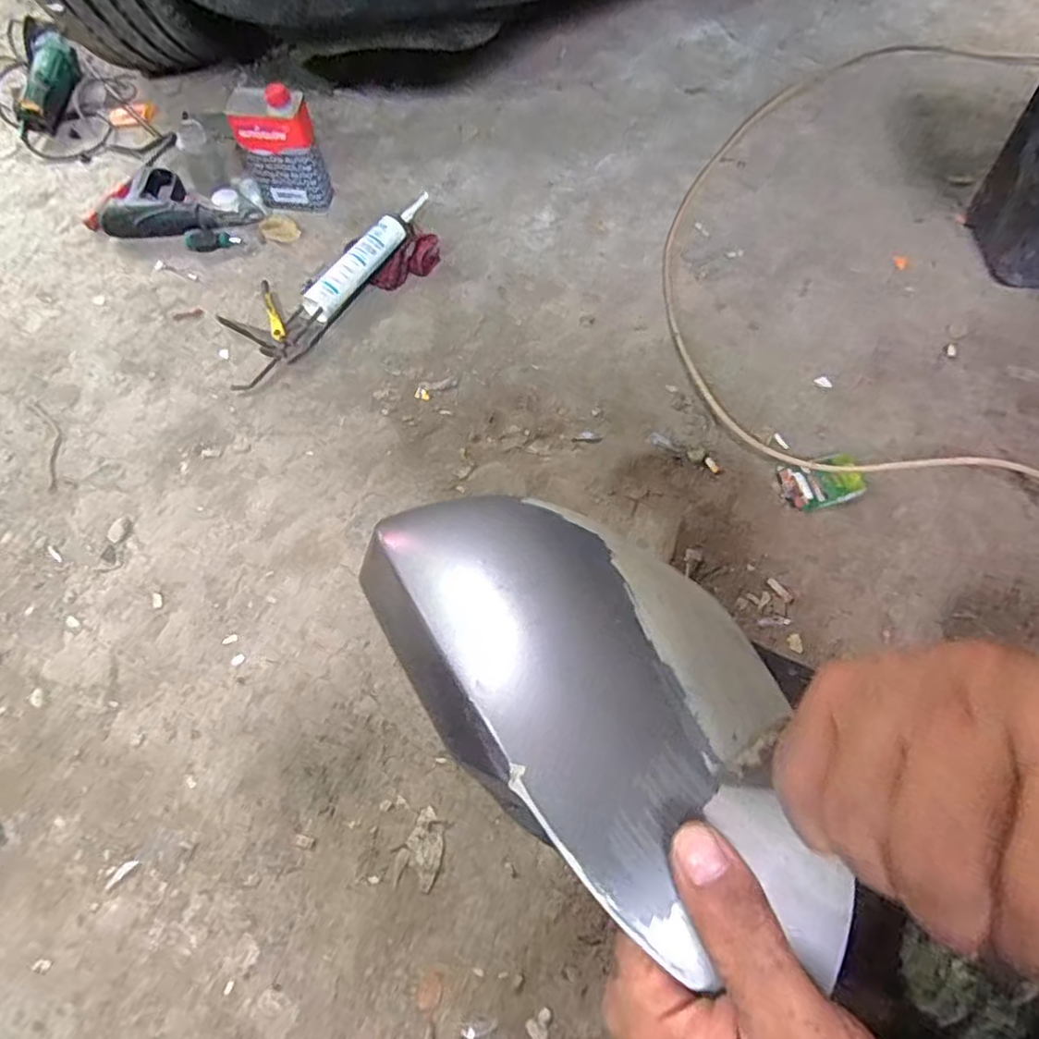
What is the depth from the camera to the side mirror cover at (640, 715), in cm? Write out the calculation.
Edges: (381, 521), (837, 984)
Physical size across the line of sight ≈ 31.1 cm
Size in pixels = √((837 − 381)² + (984 − 521)²) = 650 px
Focal length ≈ 630 px
Depth = focal length × physical size ÷ size in pixels = 630 × 31.1 ÷ 650 = 30.1 cm
